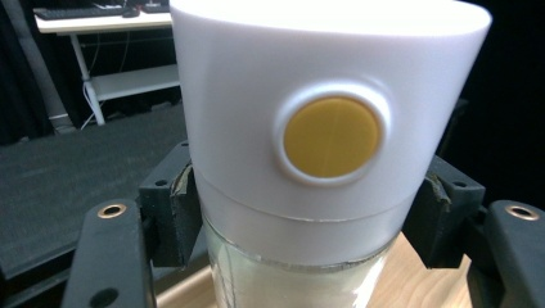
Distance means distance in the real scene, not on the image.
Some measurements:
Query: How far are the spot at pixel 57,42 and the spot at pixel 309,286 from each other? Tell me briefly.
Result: About 1.83 m apart.
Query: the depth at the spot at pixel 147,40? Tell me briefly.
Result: Depth: 1.62 m.
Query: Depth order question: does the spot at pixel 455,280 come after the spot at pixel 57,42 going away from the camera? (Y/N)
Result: N
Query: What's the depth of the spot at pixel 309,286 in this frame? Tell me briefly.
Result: The spot at pixel 309,286 sits about 0.08 m away.
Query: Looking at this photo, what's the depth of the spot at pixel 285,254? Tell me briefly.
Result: Its depth is about 0.07 m.
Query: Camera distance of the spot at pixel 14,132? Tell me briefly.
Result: Around 1.53 m.
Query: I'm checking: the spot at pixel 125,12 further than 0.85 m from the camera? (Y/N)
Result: Y
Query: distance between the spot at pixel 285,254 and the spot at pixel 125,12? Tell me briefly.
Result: roughly 1.73 m
